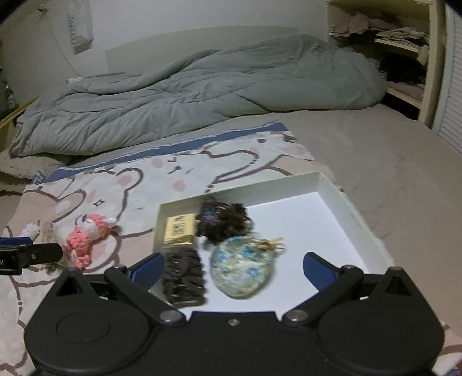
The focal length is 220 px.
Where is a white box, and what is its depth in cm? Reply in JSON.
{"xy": [303, 209], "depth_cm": 38.9}
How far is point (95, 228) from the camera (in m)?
0.357
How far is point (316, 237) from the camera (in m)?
0.337
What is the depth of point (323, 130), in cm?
65.5
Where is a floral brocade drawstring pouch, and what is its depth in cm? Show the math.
Location: (241, 261)
Edge pixels: (209, 265), (273, 269)
Size in pixels = sqrt((273 - 209)**2 + (269 - 265)**2) = 64 px
Real size ~ 8.9 cm
Depth = focal length * real size / size in pixels = 220 * 8.9 / 64 = 30.6 cm
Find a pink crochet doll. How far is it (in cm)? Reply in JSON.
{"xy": [95, 227], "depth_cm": 35.8}
